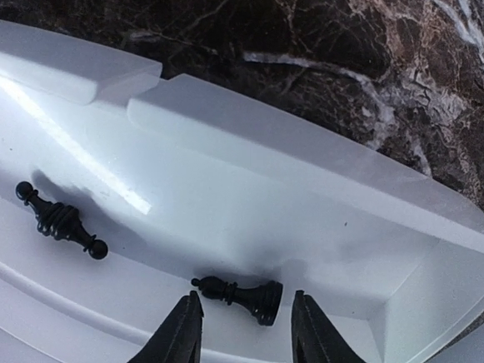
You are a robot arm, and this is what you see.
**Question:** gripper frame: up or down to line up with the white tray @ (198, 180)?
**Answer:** up

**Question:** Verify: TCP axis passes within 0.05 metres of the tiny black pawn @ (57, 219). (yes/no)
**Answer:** no

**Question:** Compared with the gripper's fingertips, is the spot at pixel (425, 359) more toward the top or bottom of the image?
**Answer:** bottom

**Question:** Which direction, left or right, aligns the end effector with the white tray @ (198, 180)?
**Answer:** left

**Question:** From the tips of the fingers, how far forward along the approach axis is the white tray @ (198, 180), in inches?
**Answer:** 0.8 inches

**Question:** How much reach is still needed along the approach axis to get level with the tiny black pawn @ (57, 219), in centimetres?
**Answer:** 1.2 centimetres

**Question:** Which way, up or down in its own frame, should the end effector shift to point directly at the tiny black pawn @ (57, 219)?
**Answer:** up

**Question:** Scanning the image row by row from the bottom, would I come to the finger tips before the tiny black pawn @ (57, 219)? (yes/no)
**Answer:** yes

